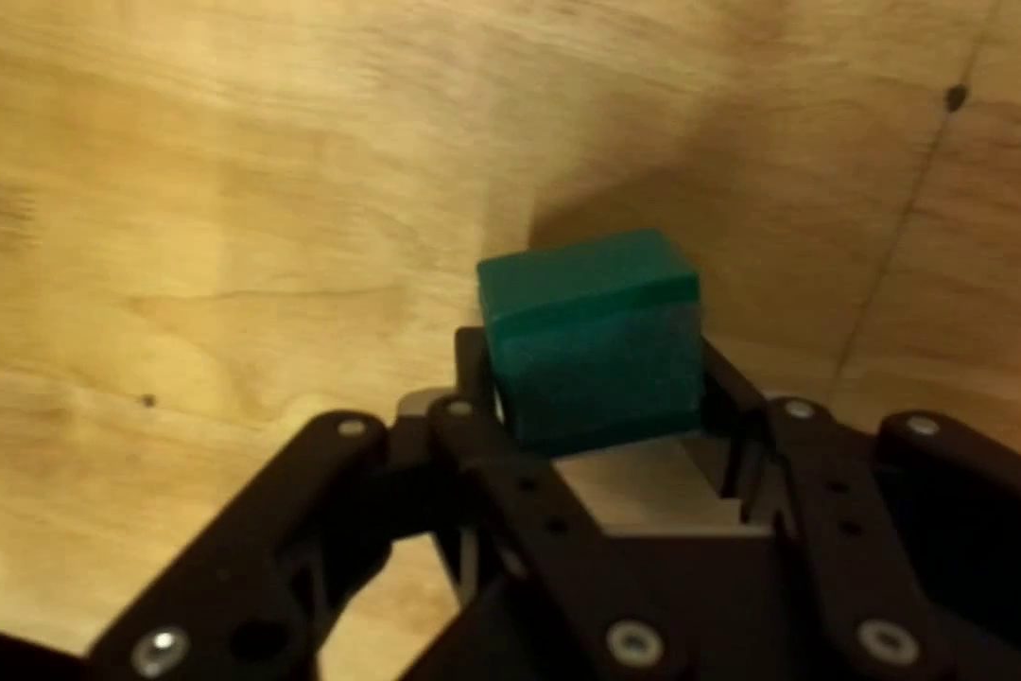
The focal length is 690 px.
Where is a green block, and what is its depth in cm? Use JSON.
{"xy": [595, 267], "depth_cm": 14.8}
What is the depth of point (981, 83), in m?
0.171
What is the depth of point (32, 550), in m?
0.292
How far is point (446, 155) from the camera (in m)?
0.202
